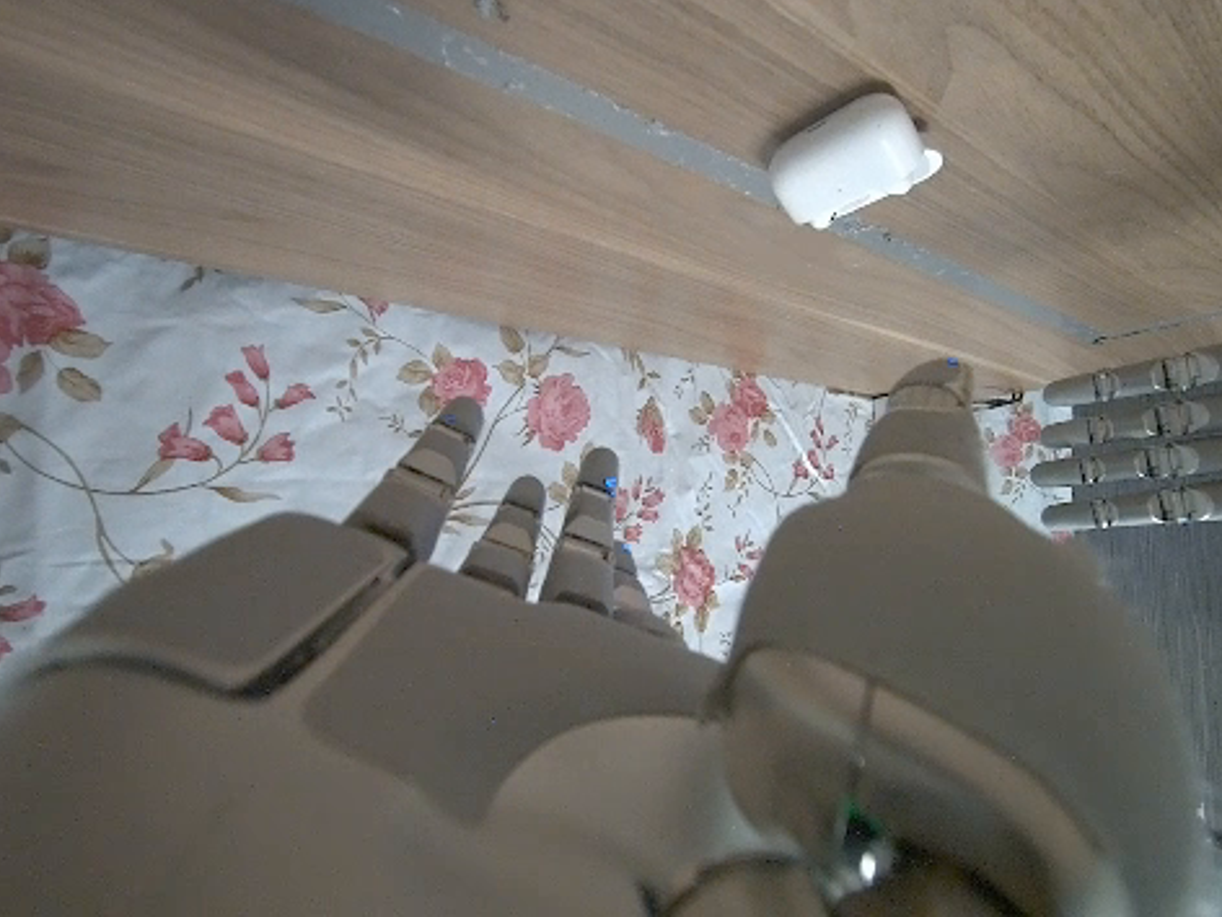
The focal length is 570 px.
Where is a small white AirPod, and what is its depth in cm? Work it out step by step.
Pixel: (855, 161)
Edges: (824, 118), (872, 200)
Span in pixels = √((872 − 824)² + (200 − 118)²) = 95 px
True span ≈ 3.8 cm
Depth = focal length × true span ÷ span in pixels = 570 × 3.8 ÷ 95 = 22.8 cm
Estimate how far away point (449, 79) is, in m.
0.21
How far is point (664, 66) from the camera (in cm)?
21.0
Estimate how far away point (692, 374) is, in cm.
60.8
